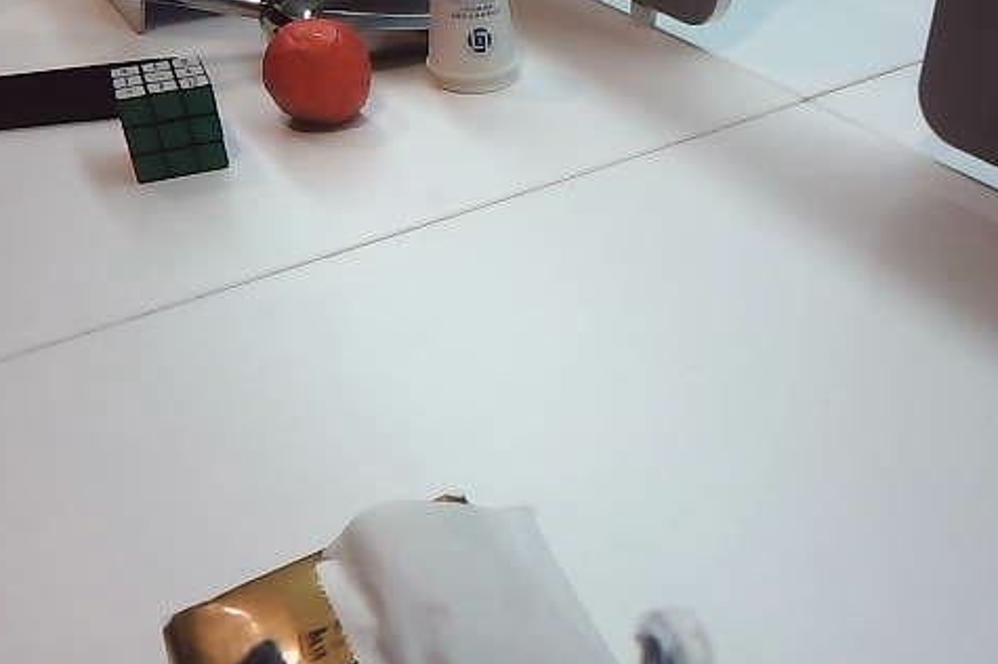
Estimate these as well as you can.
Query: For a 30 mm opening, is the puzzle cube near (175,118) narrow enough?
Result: no
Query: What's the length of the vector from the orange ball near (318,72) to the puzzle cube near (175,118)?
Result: 99 mm
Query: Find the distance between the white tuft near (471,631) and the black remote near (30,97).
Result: 625 mm
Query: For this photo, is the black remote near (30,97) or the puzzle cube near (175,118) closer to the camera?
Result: the puzzle cube
